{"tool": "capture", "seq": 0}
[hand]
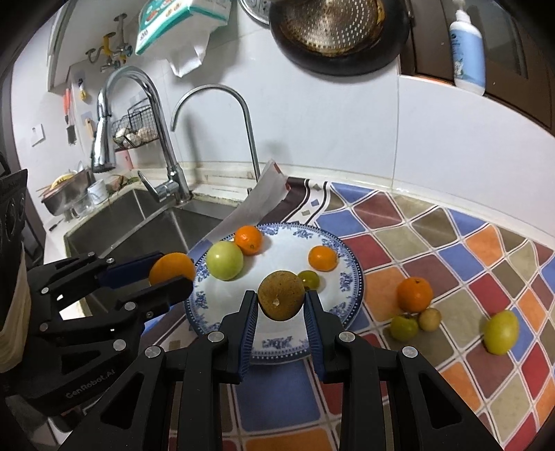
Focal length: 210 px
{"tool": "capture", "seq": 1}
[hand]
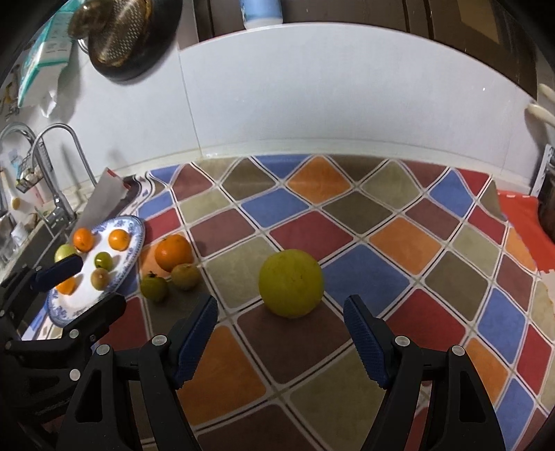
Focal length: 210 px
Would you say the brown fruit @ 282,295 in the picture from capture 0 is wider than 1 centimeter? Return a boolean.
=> true
